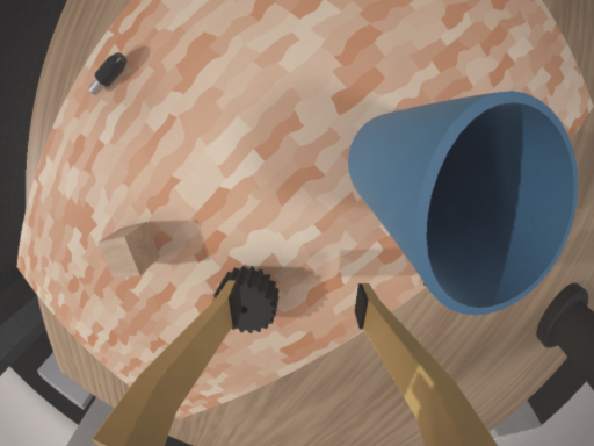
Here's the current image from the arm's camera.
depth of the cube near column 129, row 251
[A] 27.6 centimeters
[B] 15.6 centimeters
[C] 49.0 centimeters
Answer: B
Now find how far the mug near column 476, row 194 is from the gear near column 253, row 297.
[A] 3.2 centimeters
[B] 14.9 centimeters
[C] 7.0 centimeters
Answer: B
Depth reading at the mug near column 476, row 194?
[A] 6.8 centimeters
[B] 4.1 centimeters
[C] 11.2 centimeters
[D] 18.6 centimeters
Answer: C
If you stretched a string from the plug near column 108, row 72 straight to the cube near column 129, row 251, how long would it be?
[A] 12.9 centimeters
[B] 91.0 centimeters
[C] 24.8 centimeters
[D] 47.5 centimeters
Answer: A
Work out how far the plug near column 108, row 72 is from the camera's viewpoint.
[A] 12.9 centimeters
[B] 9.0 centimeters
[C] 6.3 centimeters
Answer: A
